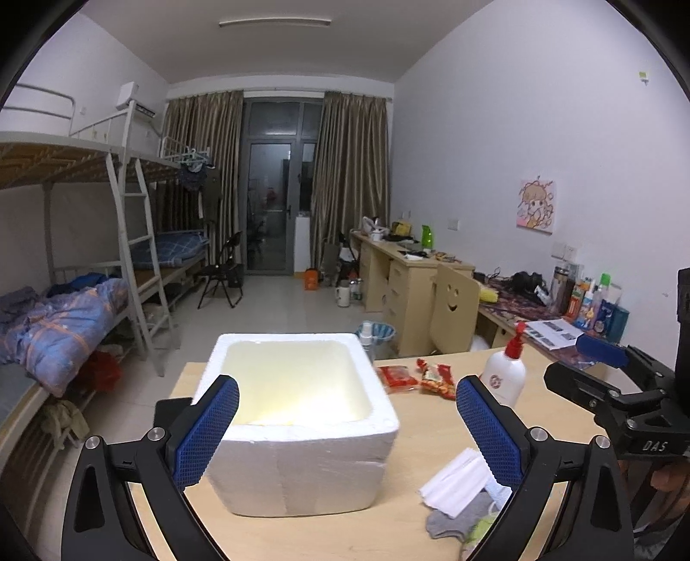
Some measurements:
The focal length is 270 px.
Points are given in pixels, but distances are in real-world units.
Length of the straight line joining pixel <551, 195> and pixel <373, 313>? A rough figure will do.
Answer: 7 feet.
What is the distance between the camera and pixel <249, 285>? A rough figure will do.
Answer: 11 feet.
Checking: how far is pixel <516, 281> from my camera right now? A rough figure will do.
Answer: 4 feet.
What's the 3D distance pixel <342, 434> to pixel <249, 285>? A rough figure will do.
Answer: 11 feet.
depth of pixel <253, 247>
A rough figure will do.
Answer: 12 feet.
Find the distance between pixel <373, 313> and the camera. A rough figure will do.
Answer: 9 feet.
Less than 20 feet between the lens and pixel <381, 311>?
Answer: Yes.
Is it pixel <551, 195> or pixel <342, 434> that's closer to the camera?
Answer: Pixel <342, 434>.
